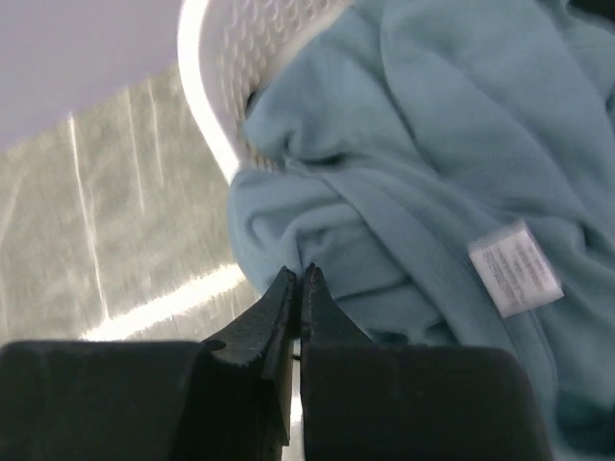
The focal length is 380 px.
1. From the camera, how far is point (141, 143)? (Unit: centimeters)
26.6 centimeters
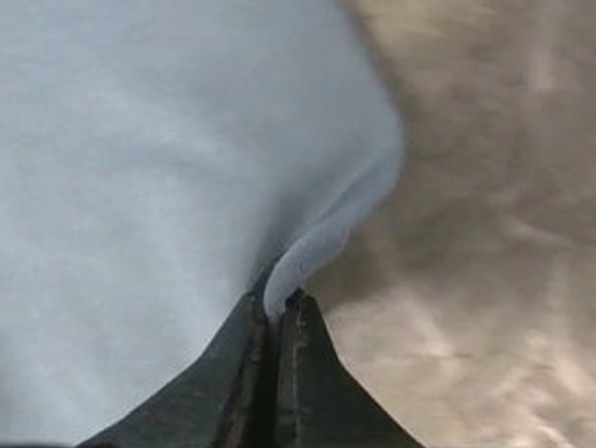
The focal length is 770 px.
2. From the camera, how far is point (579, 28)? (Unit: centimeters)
11.8 centimeters
